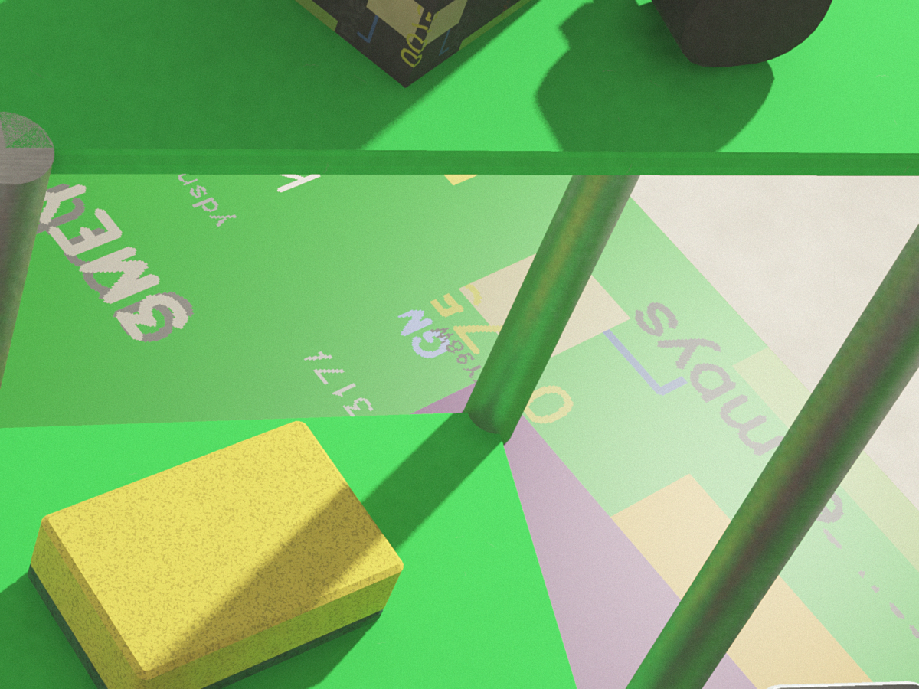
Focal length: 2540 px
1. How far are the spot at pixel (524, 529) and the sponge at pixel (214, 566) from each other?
Roughly 13.6 centimeters.
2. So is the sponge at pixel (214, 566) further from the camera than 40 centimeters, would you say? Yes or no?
yes
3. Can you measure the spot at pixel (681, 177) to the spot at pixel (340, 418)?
Close to 136.4 centimeters.
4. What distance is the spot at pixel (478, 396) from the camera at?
I'd estimate 93.6 centimeters.
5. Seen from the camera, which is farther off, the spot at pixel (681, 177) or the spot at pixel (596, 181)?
The spot at pixel (681, 177) is the more distant one.
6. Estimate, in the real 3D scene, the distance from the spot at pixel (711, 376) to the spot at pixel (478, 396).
approx 11.5 centimeters
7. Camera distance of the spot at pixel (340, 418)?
About 92.7 centimeters.
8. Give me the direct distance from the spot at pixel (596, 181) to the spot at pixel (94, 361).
roughly 20.5 centimeters
